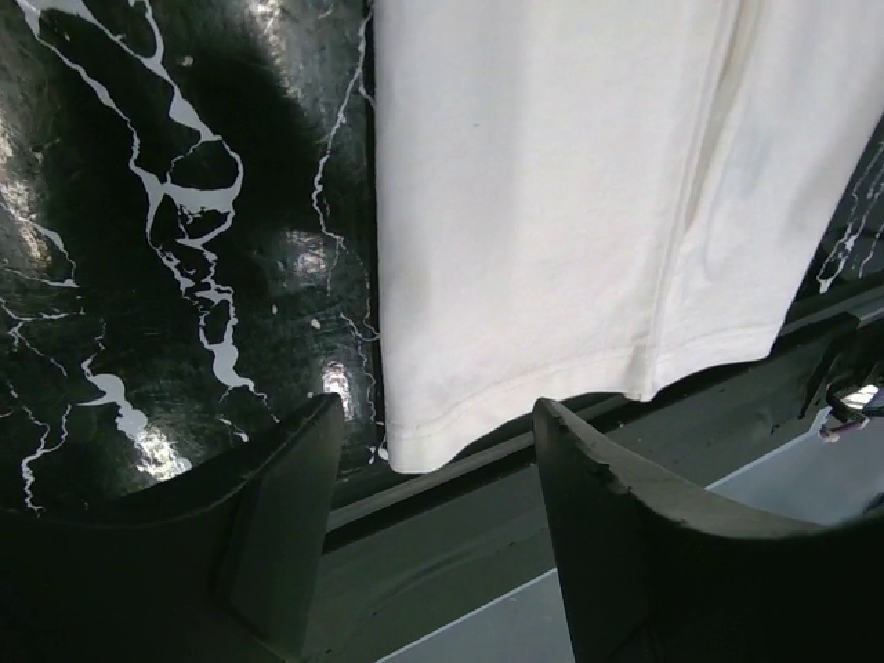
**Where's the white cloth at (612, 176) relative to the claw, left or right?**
It's right for the white cloth.

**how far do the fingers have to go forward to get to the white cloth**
95 mm more.

